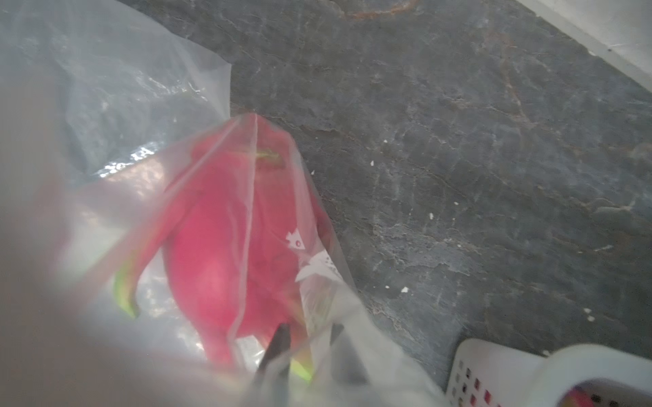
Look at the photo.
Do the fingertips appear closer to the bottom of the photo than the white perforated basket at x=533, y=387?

no

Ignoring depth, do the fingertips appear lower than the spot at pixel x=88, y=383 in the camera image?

no

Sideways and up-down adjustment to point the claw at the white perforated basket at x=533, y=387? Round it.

0.10 m to the right, 0.03 m down

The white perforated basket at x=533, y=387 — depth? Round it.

approx. 0.11 m

